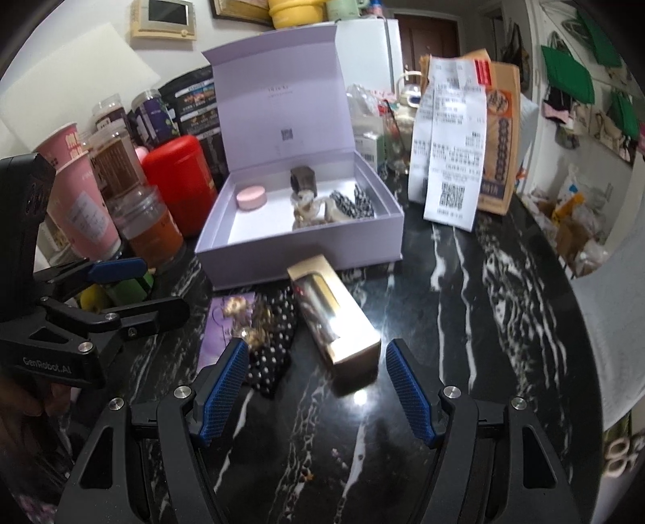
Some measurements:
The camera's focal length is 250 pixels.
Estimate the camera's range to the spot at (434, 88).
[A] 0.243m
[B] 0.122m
A
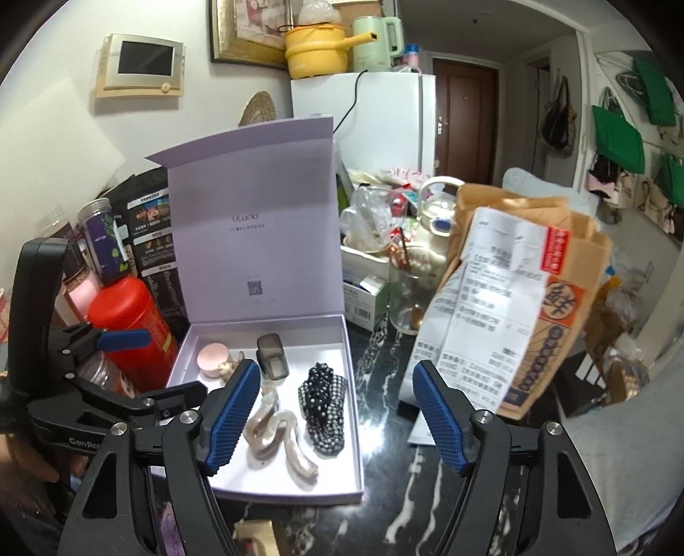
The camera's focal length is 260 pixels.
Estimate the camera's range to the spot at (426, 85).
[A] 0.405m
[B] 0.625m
B
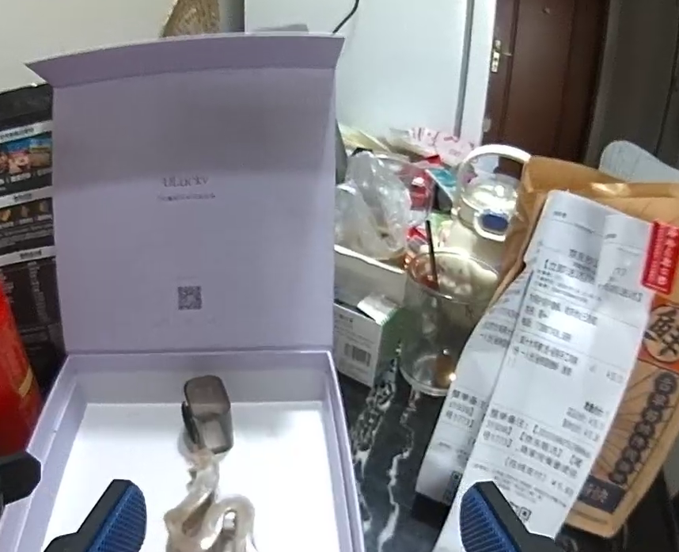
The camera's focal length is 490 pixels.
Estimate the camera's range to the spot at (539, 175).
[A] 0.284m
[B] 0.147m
A
